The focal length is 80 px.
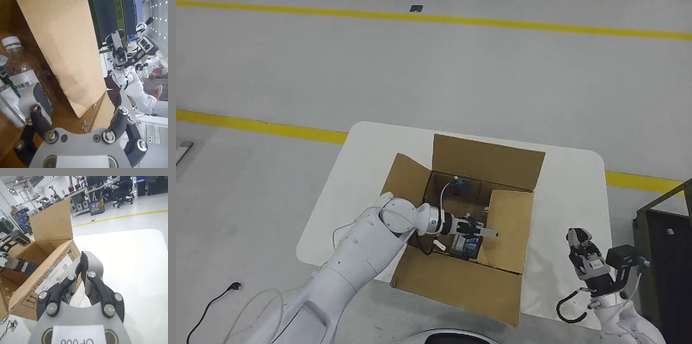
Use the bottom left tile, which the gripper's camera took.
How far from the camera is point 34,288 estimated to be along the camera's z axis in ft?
0.571

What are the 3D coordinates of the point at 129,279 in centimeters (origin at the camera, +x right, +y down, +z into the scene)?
(15.1, 6.5, 25.0)

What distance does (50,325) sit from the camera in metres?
0.048

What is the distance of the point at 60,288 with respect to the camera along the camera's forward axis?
0.069m

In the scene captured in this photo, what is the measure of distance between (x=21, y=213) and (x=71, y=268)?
632.6 centimetres

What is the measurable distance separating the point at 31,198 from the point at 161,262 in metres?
6.986

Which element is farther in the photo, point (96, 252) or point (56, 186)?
point (56, 186)

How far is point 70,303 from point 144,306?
0.226 metres

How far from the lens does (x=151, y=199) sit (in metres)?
2.035

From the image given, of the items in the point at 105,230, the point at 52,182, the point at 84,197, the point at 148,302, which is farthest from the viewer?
the point at 52,182

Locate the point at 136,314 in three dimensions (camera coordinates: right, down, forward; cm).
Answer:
(13.3, 13.8, 18.6)

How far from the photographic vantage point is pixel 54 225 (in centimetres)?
30.3

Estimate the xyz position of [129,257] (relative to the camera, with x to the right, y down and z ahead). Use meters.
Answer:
(0.184, -0.010, 0.307)

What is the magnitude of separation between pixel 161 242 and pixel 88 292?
1.272 ft

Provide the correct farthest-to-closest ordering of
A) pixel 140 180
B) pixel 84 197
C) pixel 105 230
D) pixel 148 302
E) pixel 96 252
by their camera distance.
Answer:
pixel 84 197 → pixel 140 180 → pixel 105 230 → pixel 96 252 → pixel 148 302

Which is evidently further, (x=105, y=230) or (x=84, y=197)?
(x=84, y=197)

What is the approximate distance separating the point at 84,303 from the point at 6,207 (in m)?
6.296

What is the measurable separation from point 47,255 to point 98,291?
0.480 metres

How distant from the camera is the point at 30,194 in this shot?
449.3 cm

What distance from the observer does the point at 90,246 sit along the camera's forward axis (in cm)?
46.0

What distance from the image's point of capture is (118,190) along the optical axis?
232.1 centimetres

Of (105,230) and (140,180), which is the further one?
(140,180)

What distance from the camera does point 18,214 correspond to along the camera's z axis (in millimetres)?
4179
